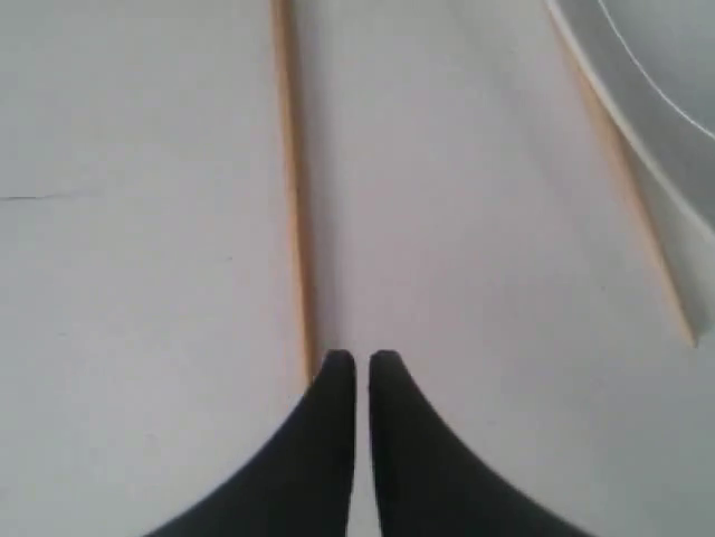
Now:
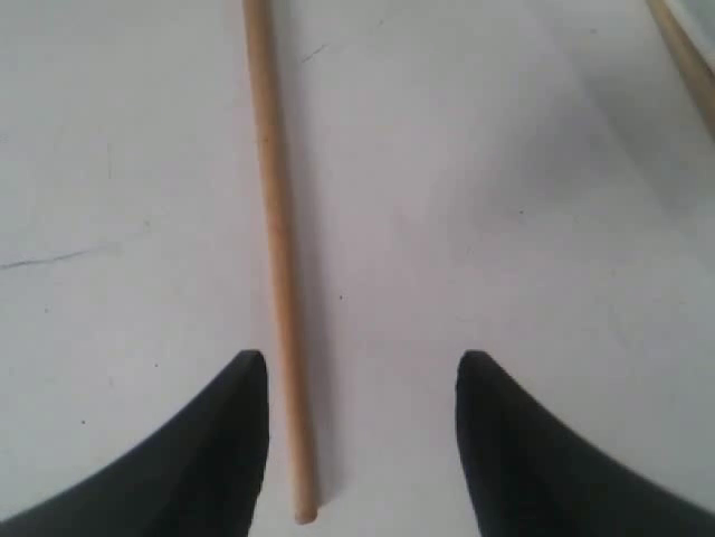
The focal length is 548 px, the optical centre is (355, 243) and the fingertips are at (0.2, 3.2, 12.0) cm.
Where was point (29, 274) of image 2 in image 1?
[23, 206]
